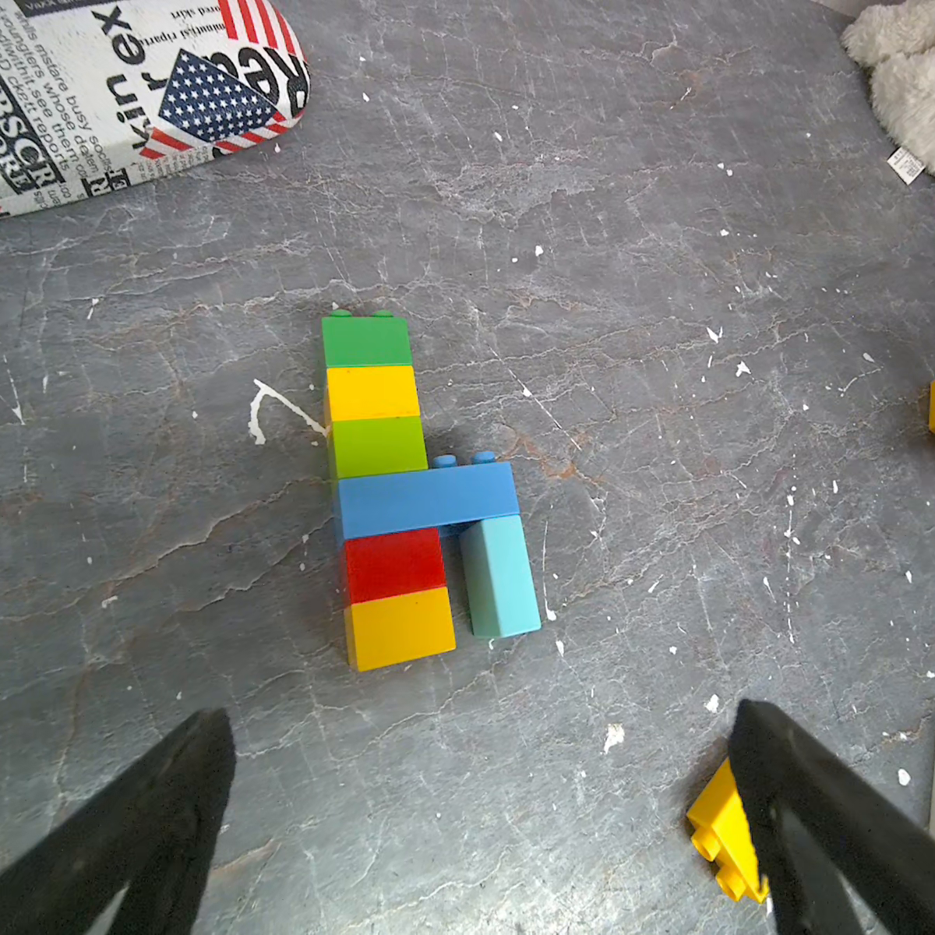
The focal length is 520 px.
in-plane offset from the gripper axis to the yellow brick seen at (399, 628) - 27mm left, then 36mm down
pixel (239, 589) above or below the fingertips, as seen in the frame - above
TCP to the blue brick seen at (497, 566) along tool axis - 84mm
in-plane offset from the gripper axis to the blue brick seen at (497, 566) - 5mm right, then 30mm down
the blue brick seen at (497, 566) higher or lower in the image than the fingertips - higher
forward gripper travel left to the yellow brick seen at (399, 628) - 62mm
